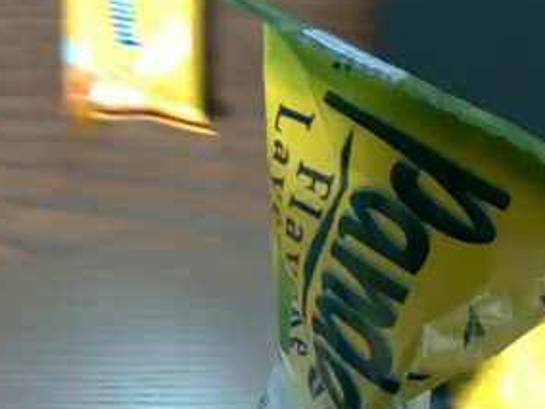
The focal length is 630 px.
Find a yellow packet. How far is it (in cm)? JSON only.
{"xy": [133, 6], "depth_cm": 24.0}
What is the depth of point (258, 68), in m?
0.27
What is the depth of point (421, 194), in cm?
7.2
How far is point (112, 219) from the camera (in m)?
0.27
